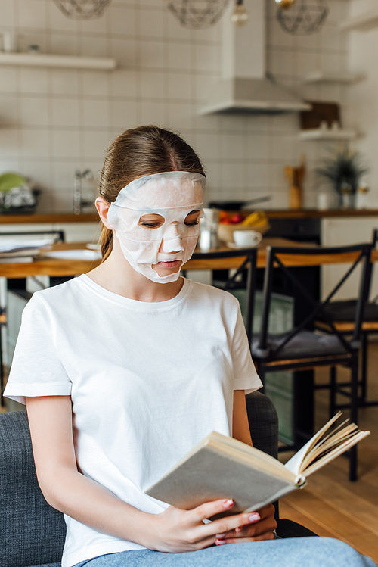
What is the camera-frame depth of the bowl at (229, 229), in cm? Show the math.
Edge pixels: (217, 228), (268, 228)
True size across the line of sight ~ 24.0 cm
Size in pixels = 268 - 217 = 51 px
Focal length ~ 570 px
Depth = focal length * true size / size in pixels = 570 * 24.0 / 51 = 268.2 cm
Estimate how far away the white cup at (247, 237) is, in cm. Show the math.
Edge pixels: (233, 239), (262, 238)
True size across the line of sight ~ 12.7 cm
Size in pixels = sqrt((262 - 233)**2 + (239 - 238)**2) = 29 px
Depth = focal length * true size / size in pixels = 570 * 12.7 / 29 = 249.6 cm
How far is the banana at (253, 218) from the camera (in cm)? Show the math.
Edge pixels: (241, 222), (267, 222)
True size across the line of sight ~ 12.5 cm
Size in pixels = 267 - 241 = 26 px
Depth = focal length * true size / size in pixels = 570 * 12.5 / 26 = 274.0 cm
